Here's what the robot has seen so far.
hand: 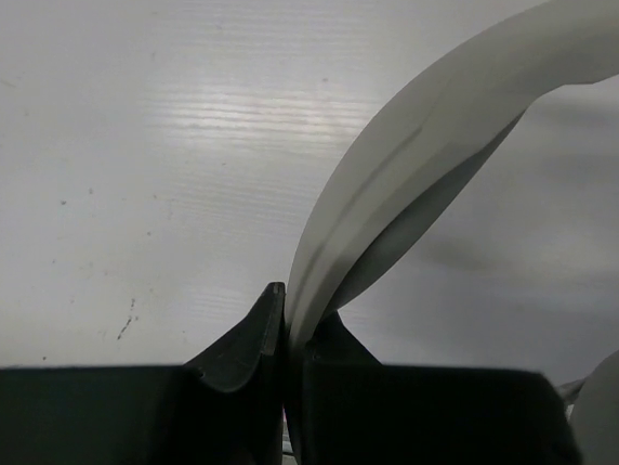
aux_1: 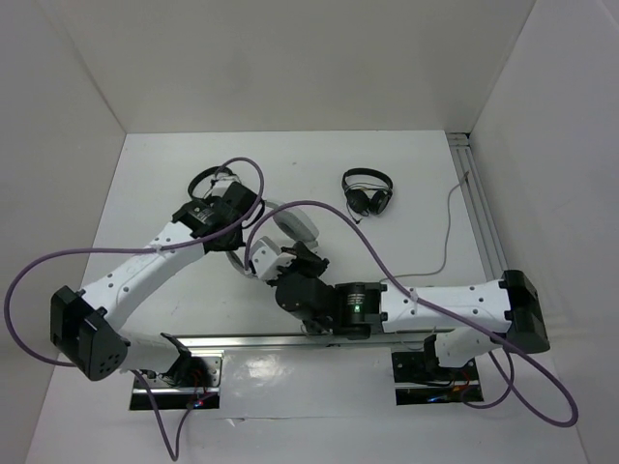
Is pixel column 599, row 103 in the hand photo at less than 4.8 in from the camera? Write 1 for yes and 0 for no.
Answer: 0
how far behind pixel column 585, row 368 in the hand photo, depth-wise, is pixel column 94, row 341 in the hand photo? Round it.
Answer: 2 in
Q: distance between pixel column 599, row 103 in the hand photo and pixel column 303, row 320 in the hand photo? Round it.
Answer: 10 in
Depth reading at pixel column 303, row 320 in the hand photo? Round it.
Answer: 4 in
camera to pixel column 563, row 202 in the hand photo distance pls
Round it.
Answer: 11 in
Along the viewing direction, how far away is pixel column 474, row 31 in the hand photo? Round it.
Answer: 10 in
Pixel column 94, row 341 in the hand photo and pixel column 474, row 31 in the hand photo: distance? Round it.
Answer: 14 in
